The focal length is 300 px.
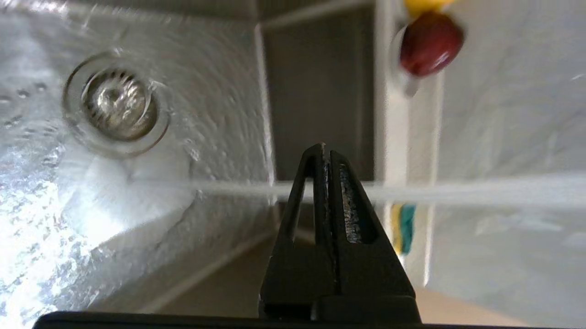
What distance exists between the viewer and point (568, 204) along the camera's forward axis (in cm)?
41.7

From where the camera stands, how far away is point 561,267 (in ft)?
1.440

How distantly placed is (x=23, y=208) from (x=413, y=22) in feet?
1.678

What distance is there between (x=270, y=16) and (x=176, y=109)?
21.3 cm

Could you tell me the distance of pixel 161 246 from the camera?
1.362ft

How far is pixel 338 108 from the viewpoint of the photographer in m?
0.465

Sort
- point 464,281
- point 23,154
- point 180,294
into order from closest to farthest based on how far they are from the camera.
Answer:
point 23,154 < point 180,294 < point 464,281

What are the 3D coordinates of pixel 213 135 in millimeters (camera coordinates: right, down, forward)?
(-125, -54, 464)

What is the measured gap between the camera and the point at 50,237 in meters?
0.315

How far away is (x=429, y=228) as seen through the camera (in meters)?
0.543

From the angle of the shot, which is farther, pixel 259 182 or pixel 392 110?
pixel 259 182

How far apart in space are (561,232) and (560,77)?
0.725 ft

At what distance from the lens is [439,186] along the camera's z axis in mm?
517

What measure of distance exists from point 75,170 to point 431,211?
1.767 ft

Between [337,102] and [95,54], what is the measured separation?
1.050 ft

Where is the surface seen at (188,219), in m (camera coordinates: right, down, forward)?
(-0.157, 0.074, 0.445)

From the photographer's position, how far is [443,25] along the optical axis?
392 millimetres

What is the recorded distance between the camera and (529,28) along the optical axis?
15.63 inches

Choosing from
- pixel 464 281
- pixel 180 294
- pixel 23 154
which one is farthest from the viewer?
pixel 464 281

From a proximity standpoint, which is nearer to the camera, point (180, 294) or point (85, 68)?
point (85, 68)

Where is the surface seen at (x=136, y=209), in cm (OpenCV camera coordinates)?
(-20.5, 5.3, 38.5)

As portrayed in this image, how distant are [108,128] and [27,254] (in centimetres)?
15.3

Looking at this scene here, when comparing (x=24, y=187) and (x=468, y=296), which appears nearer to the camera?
(x=24, y=187)
